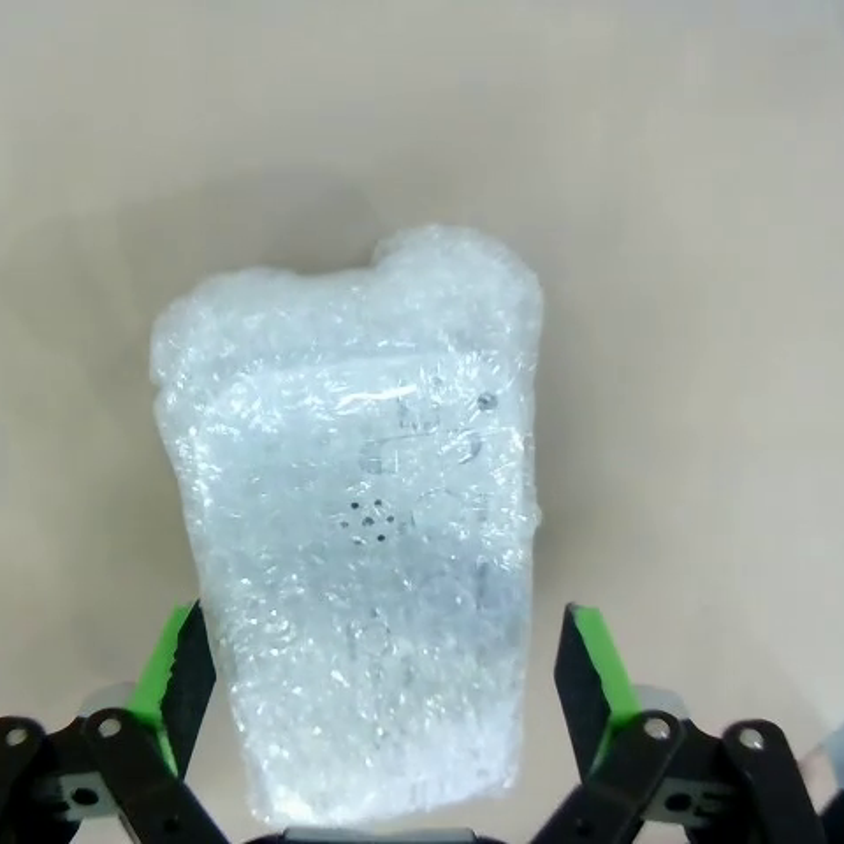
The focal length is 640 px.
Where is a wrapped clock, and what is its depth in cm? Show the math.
Location: (356, 530)
Edges: (197, 572), (535, 496)
Span in the image = sqrt((535 - 197)**2 + (572 - 496)**2) = 346 px
Real span ~ 7.6 cm
Depth = focal length * real span / span in the image = 640 * 7.6 / 346 = 14.1 cm
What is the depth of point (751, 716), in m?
0.245
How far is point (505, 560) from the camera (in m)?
0.139
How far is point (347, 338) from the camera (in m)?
0.124
